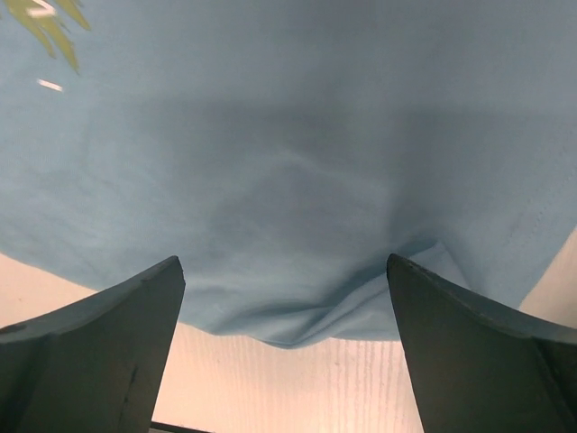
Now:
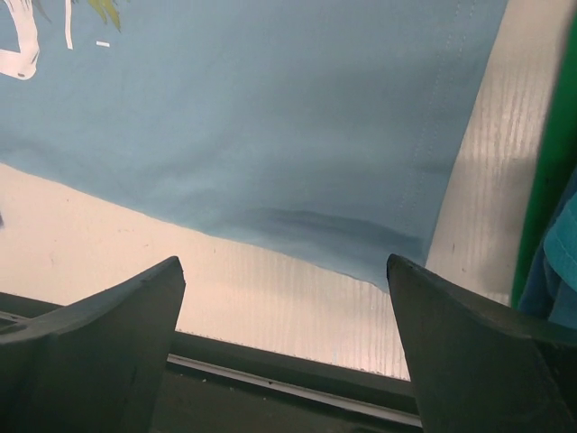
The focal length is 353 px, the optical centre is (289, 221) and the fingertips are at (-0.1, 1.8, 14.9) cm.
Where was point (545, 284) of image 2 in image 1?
out of view
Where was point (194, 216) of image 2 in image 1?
[200, 315]
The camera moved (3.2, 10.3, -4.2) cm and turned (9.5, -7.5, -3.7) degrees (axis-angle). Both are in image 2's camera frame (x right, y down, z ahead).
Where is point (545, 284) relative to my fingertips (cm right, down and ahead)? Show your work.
Same point in image 1: out of view, so can't triangulate
Estimated depth ≈ 14.8 cm
Right of the camera ≈ 10.9 cm
Down from the camera ≈ 2.7 cm
Offset = (right, down, depth) − fingertips = (10.9, 2.7, 14.8) − (-0.1, 1.8, 14.9) = (11.0, 0.9, -0.1) cm
Would closing now pinch that exact spot? no
